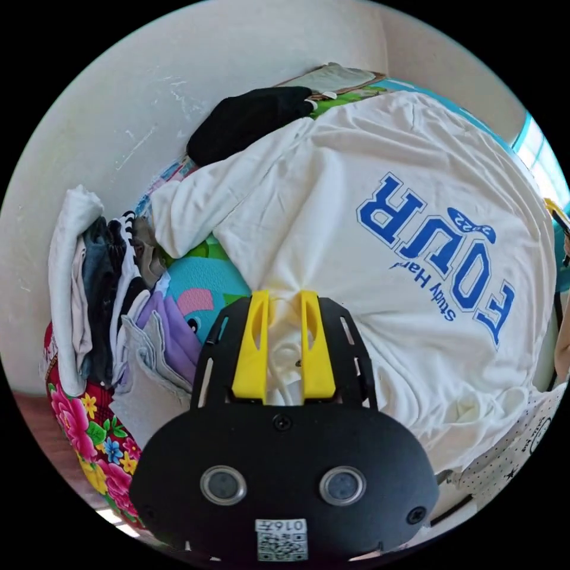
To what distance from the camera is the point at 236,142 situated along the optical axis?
25.0cm

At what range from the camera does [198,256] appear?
272 millimetres

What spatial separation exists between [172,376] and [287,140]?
37.5cm

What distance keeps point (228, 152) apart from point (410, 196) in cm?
33.7

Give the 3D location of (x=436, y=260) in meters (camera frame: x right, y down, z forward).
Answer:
(0.176, -0.034, 0.151)

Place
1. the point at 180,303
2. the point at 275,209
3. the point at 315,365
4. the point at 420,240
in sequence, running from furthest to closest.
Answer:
the point at 180,303 > the point at 275,209 > the point at 420,240 > the point at 315,365

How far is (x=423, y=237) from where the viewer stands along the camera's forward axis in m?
0.158

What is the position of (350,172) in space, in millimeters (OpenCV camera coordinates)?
(88, -166, 194)

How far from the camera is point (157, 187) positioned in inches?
15.21

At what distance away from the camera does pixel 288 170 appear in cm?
20.8

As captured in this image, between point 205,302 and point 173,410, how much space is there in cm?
17.4

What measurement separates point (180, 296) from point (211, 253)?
0.099m

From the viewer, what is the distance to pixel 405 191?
0.169 m

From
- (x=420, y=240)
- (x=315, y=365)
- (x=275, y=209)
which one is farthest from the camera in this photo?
(x=275, y=209)

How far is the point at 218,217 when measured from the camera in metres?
0.232

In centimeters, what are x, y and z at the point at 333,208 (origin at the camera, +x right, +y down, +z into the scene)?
(5.8, -10.3, 19.4)

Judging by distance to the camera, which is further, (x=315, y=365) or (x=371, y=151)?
(x=371, y=151)

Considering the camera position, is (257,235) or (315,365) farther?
(257,235)

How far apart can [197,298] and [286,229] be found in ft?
0.604

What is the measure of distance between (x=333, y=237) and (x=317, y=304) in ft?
0.393

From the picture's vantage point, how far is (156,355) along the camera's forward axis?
0.181m

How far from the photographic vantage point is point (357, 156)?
19.0 cm
